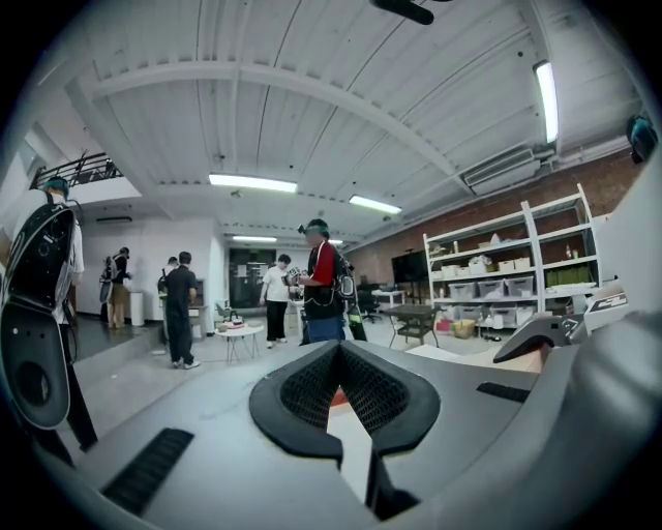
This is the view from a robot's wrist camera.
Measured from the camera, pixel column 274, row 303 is 2677 mm away.
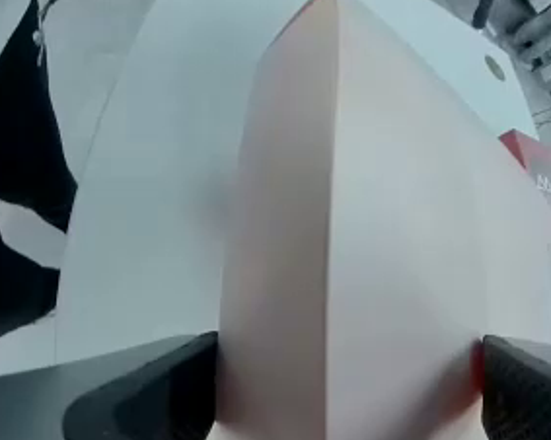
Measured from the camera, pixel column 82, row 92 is 1022 mm away.
